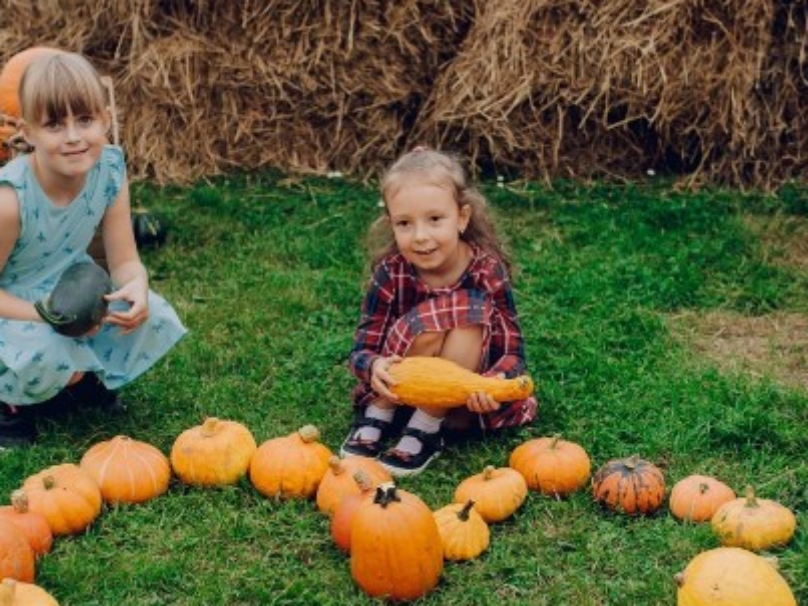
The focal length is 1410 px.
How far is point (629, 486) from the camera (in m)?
4.801
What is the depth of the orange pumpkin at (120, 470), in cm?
492.6
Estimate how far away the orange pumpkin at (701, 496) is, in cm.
477.0
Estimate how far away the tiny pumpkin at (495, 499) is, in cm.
477.3
